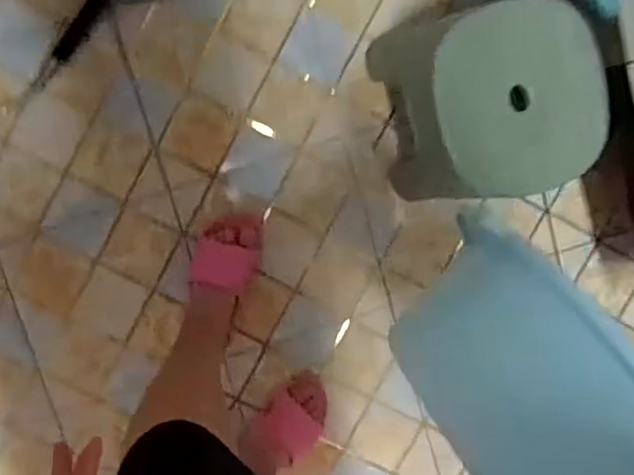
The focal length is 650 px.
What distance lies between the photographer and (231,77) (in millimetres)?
1048

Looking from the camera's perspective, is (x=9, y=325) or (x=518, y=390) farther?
(x=9, y=325)

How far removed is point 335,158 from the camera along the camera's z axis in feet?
3.58

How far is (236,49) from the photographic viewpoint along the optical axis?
1.04 m

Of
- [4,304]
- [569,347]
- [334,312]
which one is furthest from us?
[334,312]

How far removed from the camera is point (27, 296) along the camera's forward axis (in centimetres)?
102.2

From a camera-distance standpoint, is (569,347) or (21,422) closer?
(569,347)

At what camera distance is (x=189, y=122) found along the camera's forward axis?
3.439 ft

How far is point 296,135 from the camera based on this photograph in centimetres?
106.9

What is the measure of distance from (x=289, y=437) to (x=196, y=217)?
411 millimetres

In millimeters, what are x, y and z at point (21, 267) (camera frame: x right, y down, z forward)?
(-482, 48, 1010)

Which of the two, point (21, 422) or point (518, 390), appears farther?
point (21, 422)

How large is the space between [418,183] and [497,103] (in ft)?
0.83

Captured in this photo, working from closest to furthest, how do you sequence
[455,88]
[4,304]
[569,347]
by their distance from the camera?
[569,347]
[455,88]
[4,304]

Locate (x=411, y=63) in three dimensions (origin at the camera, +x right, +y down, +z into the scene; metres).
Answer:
(0.146, -0.282, 1.068)

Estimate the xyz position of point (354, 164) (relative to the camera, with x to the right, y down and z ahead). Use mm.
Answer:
(57, -122, 1098)

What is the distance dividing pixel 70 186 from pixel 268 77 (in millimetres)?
366

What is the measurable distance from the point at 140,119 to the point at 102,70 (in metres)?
0.10

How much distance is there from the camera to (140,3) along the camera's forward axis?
3.215 ft

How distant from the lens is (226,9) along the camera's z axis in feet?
3.37

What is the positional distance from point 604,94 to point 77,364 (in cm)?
88.4

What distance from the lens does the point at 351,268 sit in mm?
1136

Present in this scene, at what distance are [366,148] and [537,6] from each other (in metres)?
0.34
